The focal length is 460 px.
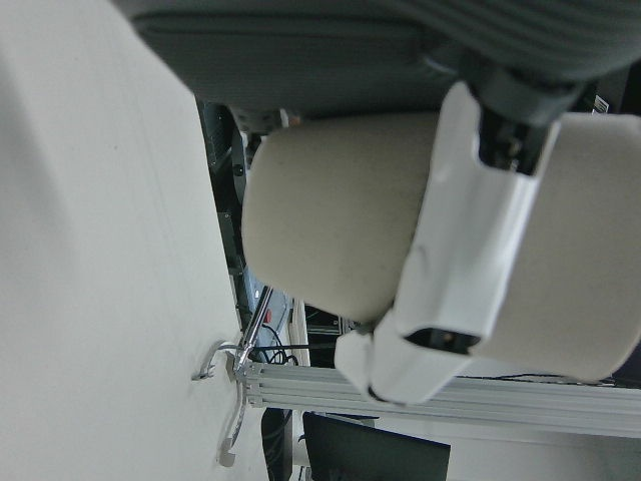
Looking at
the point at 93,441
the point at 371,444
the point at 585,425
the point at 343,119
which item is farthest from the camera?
the point at 371,444

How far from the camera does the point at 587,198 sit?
8.6 cm

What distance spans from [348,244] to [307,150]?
0.023 metres

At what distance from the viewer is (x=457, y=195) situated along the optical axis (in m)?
0.077

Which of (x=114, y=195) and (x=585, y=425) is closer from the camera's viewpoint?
(x=114, y=195)

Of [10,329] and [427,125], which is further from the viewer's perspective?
[10,329]

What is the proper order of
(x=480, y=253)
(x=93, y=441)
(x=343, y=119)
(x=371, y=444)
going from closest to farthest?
1. (x=480, y=253)
2. (x=343, y=119)
3. (x=93, y=441)
4. (x=371, y=444)

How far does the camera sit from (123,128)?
37.5cm

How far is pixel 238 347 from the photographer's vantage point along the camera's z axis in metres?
0.629

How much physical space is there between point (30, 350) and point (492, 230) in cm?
30.4

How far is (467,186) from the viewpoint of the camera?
76mm

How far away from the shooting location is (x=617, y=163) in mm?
87

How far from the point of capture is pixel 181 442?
1.603ft

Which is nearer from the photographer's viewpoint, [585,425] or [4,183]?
[4,183]

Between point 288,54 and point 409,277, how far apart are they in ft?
0.147

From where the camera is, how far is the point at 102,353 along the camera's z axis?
0.356 meters

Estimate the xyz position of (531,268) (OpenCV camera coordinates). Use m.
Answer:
(0.040, 0.006, 0.088)

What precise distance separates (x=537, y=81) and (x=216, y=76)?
5.4 cm

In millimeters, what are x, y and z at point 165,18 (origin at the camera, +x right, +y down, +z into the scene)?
(-25, -35, 74)

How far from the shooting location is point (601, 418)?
2.016ft

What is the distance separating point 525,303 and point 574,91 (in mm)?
41

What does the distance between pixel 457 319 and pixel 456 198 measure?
0.070 feet

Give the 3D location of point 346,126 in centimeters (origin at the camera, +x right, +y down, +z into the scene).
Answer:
(0.5, -2.5, 10.2)
